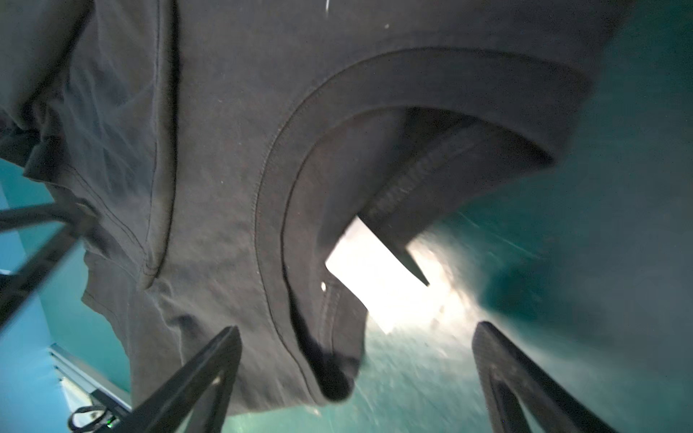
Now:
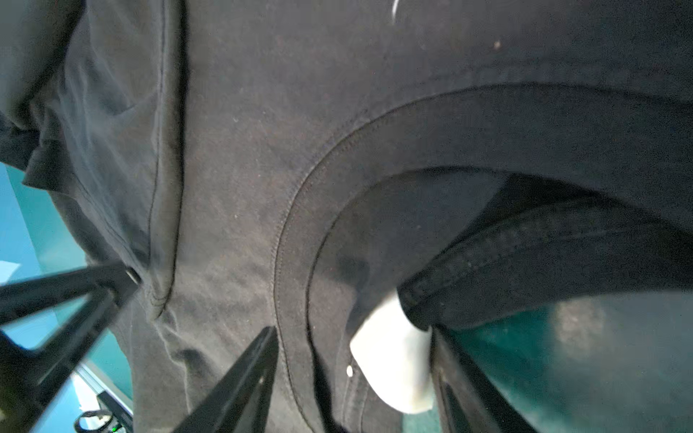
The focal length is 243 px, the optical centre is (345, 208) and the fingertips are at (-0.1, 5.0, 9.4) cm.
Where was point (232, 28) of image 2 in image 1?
[214, 27]
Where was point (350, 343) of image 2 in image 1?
[326, 260]
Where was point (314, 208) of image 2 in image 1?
[282, 162]
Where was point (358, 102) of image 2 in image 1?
[308, 75]
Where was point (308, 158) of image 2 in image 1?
[276, 123]
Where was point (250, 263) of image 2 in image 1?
[235, 221]
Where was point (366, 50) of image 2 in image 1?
[310, 37]
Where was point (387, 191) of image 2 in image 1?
[332, 139]
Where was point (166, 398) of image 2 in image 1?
[161, 368]
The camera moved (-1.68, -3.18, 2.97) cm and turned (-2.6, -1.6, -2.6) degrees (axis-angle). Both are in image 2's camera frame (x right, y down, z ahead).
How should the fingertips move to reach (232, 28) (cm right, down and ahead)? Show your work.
Match in image 1: (214, 27)
Lens distortion: small, but non-square pixels can throw off triangulation
Depth: about 10.6 cm
Right of the camera: about -5.0 cm
Down from the camera: about -7.4 cm
Offset = (right, down, depth) - fingertips = (-5.0, -7.4, 10.6) - (-0.1, 5.0, 9.4) = (-4.9, -12.4, 1.2) cm
Is that point where the fingertips would close? no
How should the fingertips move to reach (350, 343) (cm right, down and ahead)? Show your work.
Match in image 1: (326, 260)
Lens distortion: small
Corrected for the turn = (326, 260) rotated by (2.6, 1.6, 2.6) degrees = (331, 248)
Shift in y = 248 - 343 = -95 px
Pixels from centre = 248 - 208 = 40 px
Depth = (focal length * move down - pixels from centre * move ahead) / shift = (243 * (-3.18) - 40 * 2.97) / (-95) = (-772.74 - 118.8) / (-95) = -891.54 / (-95) = 9.4 cm
Right of the camera: about 0.2 cm
Down from the camera: about 4.9 cm
Offset = (right, down, depth) - fingertips = (0.2, 4.9, 9.4) - (-0.1, 5.0, 9.4) = (0.3, -0.1, 0.0) cm
Is that point where the fingertips would close? yes
